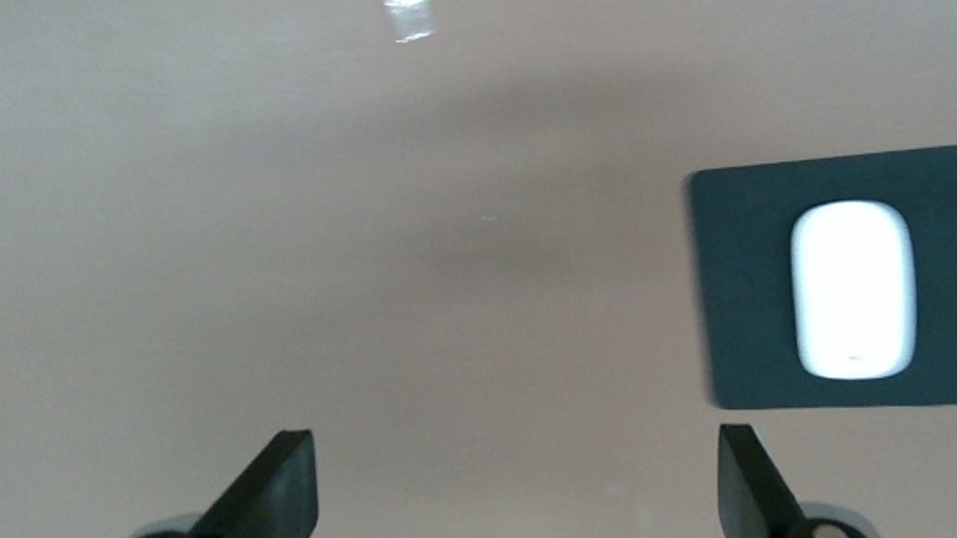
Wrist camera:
For the mouse, the width is 6.7 cm.
